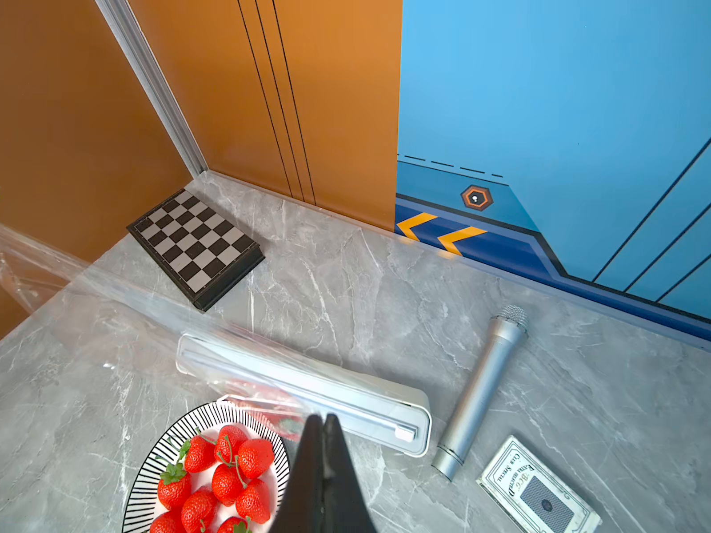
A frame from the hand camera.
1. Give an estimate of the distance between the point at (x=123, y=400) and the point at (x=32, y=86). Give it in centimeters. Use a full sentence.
From the point at (x=123, y=400) to the point at (x=32, y=86) it is 56.7 centimetres.
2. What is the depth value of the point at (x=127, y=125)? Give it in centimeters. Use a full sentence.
Measured from the camera, the point at (x=127, y=125) is 64.8 centimetres away.
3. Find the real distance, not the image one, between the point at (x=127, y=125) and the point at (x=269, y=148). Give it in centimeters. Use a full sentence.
Going straight from the point at (x=127, y=125) to the point at (x=269, y=148) covers 35.3 centimetres.
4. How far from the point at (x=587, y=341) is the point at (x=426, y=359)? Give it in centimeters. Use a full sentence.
The point at (x=587, y=341) lies at a distance from the point at (x=426, y=359) of about 22.7 centimetres.
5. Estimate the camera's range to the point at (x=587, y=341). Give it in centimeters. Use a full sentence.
The point at (x=587, y=341) sits 47.2 centimetres from the camera.
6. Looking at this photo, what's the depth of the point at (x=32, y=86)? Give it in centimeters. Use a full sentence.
From the viewpoint of this photo, the point at (x=32, y=86) is 48.5 centimetres away.
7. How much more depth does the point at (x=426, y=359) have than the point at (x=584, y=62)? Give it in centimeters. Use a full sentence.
The distance from the camera to the point at (x=426, y=359) exceeds that to the point at (x=584, y=62) by 13.1 centimetres.
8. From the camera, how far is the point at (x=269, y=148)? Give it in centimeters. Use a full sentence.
The point at (x=269, y=148) has a depth from the camera of 65.7 centimetres.
